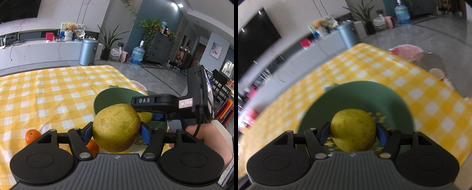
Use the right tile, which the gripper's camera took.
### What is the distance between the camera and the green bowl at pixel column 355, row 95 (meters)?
Somewhere near 0.219 m.

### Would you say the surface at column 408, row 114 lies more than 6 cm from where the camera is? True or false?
True.

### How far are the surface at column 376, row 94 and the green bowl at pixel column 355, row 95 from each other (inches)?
Roughly 1.7 in in a straight line.

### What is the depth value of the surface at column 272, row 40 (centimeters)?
114.6 cm from the camera.

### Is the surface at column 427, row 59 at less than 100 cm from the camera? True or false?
True.

